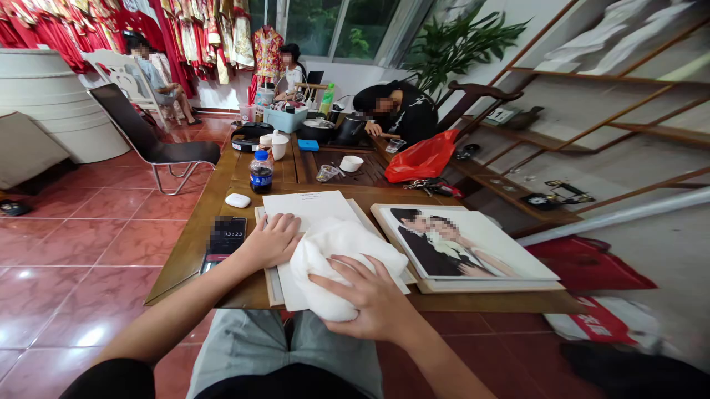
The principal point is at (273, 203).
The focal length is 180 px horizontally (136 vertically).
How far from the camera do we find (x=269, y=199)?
1.411ft

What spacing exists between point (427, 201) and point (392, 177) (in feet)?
0.576

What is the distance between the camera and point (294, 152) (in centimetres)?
73.9

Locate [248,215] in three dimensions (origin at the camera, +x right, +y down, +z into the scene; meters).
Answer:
(-0.064, 0.041, 0.446)

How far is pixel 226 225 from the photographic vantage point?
0.413m

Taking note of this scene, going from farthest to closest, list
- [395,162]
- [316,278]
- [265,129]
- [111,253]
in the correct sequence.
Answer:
[111,253] > [265,129] > [395,162] > [316,278]

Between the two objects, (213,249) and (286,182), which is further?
(286,182)

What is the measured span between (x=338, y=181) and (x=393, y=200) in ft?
0.665

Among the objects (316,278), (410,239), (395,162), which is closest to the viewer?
(316,278)

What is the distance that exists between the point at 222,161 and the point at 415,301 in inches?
27.60

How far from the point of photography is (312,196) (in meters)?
0.445

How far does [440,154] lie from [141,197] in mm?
1927

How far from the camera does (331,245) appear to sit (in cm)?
31.5

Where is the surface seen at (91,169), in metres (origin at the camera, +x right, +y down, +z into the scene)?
(-1.902, -0.470, 1.847)

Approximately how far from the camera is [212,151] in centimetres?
144.6

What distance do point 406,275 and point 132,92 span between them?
3067 millimetres

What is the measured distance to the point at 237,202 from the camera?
46.2 centimetres

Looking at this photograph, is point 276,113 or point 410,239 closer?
point 410,239

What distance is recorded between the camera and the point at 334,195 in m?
0.452

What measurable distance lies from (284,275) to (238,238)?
0.145 m

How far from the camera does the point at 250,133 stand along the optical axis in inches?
32.58

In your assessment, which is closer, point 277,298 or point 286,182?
point 277,298

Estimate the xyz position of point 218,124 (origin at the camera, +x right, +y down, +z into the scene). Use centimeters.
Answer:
(-109.7, -208.1, 352.5)
